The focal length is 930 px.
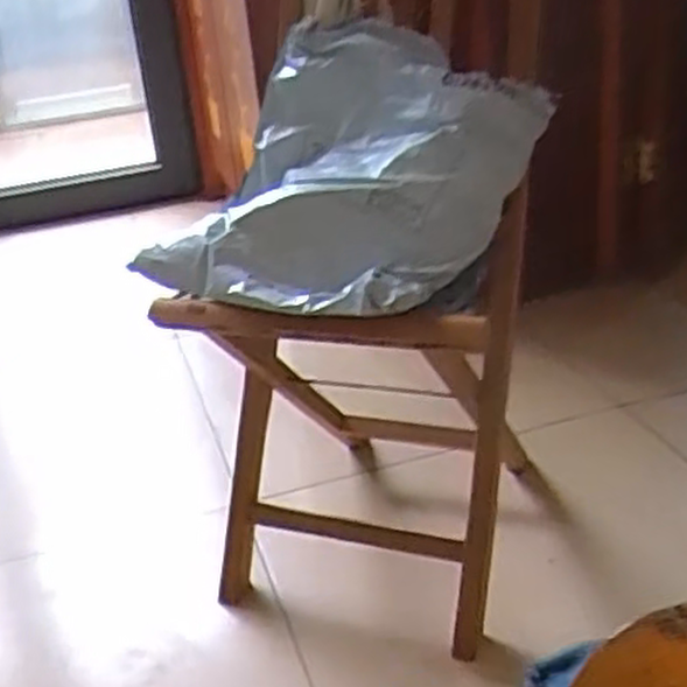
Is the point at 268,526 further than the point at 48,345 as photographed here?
No

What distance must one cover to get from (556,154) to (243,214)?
771mm

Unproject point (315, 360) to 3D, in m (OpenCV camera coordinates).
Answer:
(-0.032, 0.020, 1.064)

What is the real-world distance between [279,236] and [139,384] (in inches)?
52.02

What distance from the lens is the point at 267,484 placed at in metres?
1.374

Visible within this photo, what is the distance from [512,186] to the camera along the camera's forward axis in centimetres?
91.0

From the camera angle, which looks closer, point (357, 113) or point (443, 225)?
point (443, 225)

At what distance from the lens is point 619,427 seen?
4.441ft

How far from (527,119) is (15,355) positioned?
1.543 m

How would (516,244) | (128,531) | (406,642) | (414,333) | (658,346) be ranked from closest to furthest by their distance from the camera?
1. (414,333)
2. (516,244)
3. (406,642)
4. (658,346)
5. (128,531)

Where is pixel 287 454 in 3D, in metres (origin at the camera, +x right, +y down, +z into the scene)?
(-0.083, 0.163, 1.380)

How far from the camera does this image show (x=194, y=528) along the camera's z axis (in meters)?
2.079

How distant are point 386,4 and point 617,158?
2.164 feet

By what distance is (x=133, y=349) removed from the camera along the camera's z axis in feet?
7.182

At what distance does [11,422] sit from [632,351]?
4.604 ft

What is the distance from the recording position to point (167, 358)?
2180 millimetres

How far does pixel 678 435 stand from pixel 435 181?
2.094 feet

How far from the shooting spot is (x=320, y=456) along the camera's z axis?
137.8 centimetres

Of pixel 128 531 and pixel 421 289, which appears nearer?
pixel 421 289

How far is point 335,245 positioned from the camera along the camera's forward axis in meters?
0.925

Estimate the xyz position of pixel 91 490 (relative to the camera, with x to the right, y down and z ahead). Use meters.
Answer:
(-0.585, 0.341, 2.155)

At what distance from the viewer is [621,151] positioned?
5.364 ft

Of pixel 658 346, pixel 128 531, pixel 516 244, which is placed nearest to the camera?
pixel 516 244
